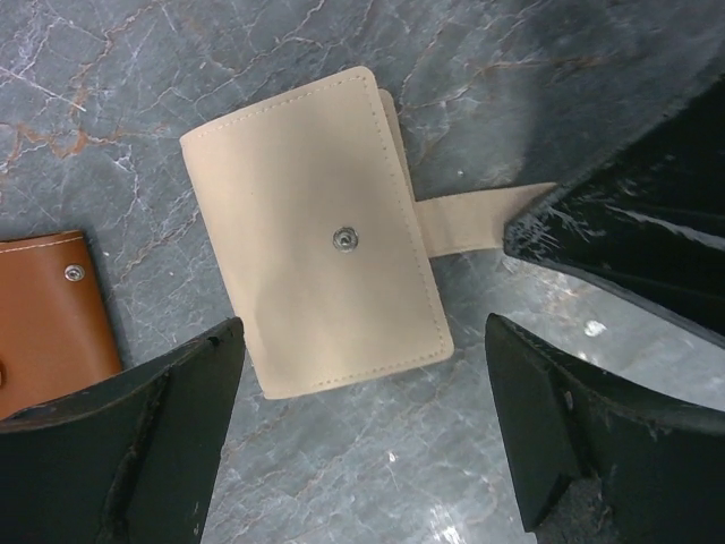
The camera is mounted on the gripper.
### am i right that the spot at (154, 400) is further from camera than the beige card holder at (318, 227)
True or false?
False

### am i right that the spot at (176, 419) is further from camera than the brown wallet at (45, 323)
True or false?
False

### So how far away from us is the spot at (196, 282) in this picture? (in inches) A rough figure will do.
About 7 in

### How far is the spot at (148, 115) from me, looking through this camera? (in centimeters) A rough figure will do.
About 17 cm

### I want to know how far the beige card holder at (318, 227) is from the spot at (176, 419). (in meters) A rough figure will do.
About 0.08 m

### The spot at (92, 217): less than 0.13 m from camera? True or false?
False

